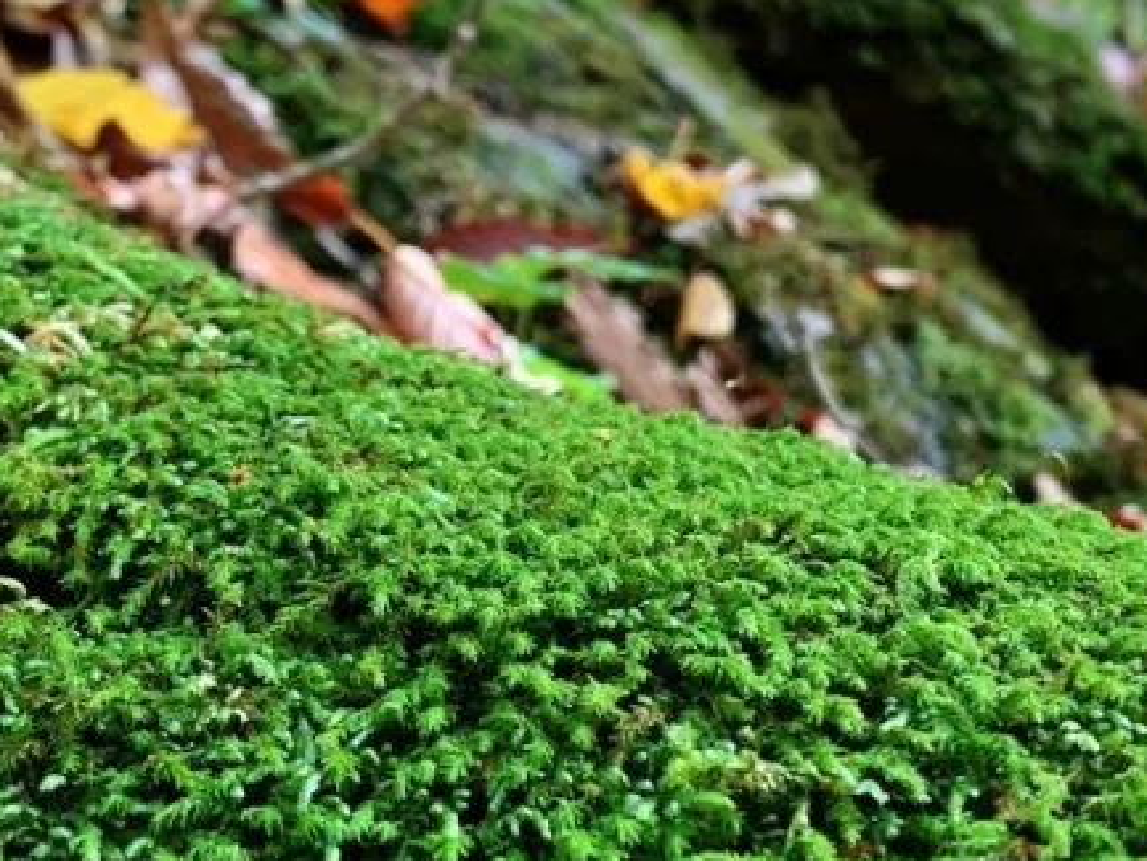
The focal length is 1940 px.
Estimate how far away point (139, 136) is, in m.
0.605
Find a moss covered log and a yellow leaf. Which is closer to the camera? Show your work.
Moss covered log: pixel (870, 54), depth ≈ 97.3 cm
Yellow leaf: pixel (104, 109), depth ≈ 60.4 cm
Comparison: 60.4 < 97.3
Closer to the camera: yellow leaf
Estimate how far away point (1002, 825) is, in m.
0.269
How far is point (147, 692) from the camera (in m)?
0.296
